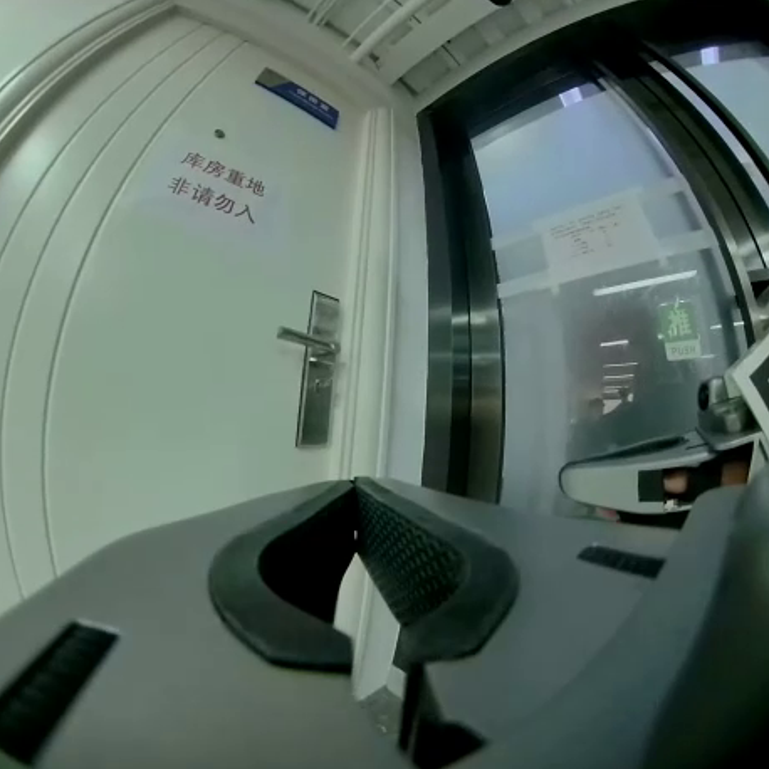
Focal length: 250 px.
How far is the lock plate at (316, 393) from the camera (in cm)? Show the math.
Physical size ≈ 33.4 cm
Opposite edges: (310, 446), (326, 294)
Size in pixels = √((326 - 310)² + (446 - 294)²) = 153 px
Depth = focal length · physical size / size in pixels = 250 · 33.4 / 153 = 54.6 cm
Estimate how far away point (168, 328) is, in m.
0.363
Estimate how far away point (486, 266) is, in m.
0.767
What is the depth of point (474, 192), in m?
0.835
